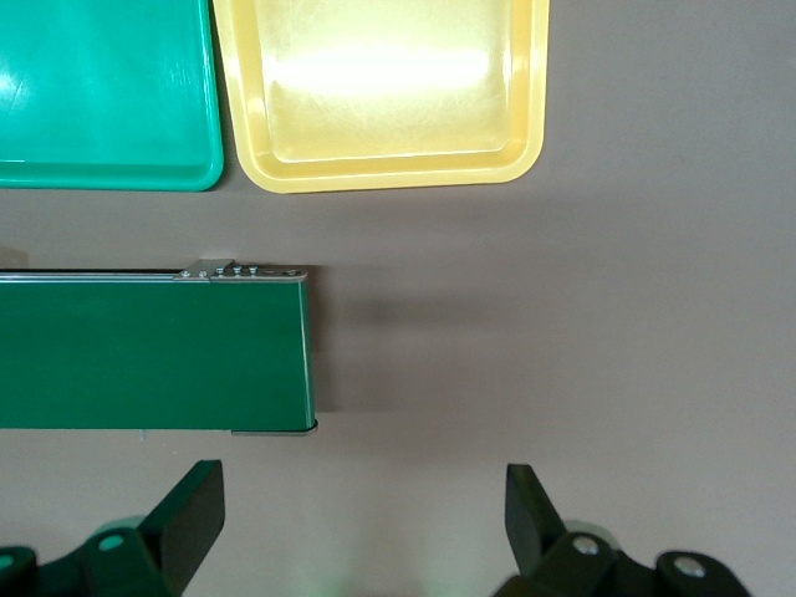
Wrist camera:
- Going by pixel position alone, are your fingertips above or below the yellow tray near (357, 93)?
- below
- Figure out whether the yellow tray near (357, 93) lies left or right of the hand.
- left
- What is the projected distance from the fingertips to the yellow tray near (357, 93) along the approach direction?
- around 286 mm
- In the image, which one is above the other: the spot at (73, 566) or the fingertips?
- the fingertips
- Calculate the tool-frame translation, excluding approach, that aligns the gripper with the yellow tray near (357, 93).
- left: 25 mm; up: 211 mm
